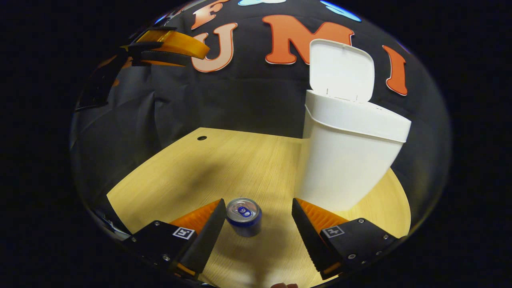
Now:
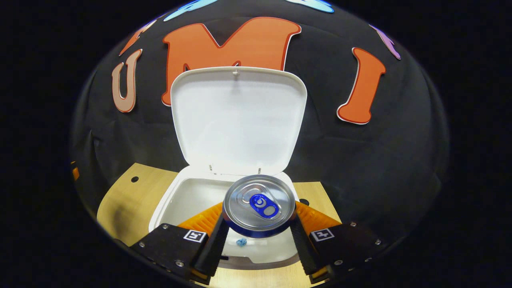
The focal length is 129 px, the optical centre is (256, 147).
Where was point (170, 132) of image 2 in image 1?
[267, 86]
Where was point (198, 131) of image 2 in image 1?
[326, 67]
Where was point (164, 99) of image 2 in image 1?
[269, 58]
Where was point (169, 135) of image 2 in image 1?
[266, 89]
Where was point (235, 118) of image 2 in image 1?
[346, 64]
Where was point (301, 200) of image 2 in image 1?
hidden
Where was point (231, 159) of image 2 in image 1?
[343, 87]
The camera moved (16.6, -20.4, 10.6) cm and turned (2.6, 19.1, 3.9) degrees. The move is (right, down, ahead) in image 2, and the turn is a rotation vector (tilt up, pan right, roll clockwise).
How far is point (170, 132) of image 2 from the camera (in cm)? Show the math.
Same point in image 1: (267, 86)
Lens distortion: too large to triangulate
Depth ≈ 37.1 cm
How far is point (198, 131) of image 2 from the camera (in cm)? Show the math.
Same point in image 1: (326, 67)
Lens distortion: too large to triangulate
Depth ≈ 18.2 cm
